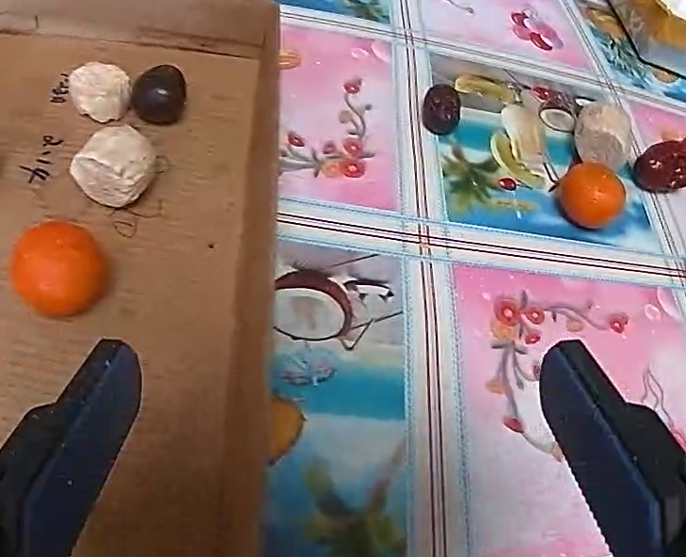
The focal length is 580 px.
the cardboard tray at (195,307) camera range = 7.9 inches
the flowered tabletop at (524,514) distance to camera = 7.3 inches
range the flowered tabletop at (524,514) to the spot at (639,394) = 3.1 inches
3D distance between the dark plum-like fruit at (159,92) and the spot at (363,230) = 4.2 inches
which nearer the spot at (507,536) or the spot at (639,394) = the spot at (507,536)
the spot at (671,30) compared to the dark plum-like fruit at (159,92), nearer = the dark plum-like fruit at (159,92)
